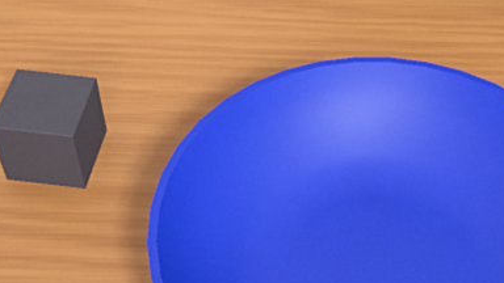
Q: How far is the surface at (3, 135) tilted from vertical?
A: approximately 1°
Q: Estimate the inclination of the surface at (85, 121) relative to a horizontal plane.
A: approximately 88°
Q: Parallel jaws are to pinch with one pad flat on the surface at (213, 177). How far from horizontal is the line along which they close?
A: approximately 42°
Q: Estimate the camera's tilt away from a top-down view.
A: approximately 42°
